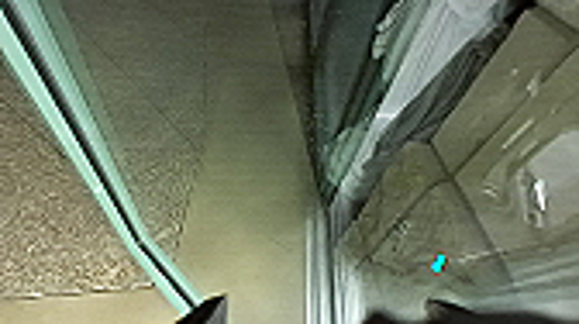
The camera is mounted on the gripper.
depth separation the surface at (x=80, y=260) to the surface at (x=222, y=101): 1.6 feet.
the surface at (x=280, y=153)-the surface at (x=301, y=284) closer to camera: The surface at (x=301, y=284).
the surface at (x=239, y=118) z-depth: 5.4 feet.
